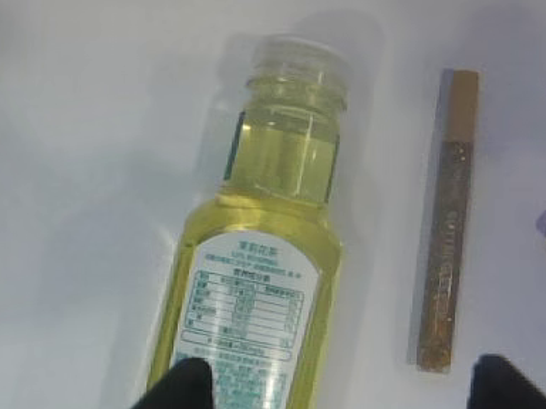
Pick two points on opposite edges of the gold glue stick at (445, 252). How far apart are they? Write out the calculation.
True span ≈ 12.9 cm
Endpoints: (433, 371), (464, 72)
Span in the image = √((464 - 433)² + (371 - 72)²) = 301 px
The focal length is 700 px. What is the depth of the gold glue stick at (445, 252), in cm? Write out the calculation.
Depth = focal length × true span / span in the image = 700 × 12.9 / 301 = 30.0 cm
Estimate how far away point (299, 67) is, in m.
0.263
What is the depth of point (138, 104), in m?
0.302
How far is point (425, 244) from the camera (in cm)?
30.7
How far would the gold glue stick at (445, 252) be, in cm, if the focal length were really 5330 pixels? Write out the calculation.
Depth = focal length × true span / span in the image = 5330 × 12.9 / 301 = 228.4 cm
